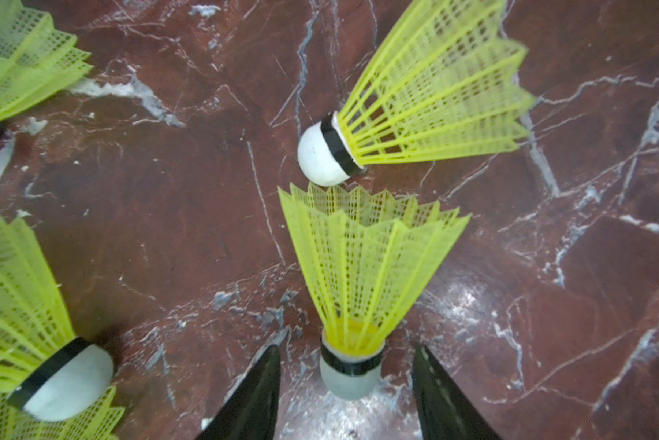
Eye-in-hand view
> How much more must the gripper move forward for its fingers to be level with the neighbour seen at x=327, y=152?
~3.6 centimeters.
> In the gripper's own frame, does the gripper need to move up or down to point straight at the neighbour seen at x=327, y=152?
Up.
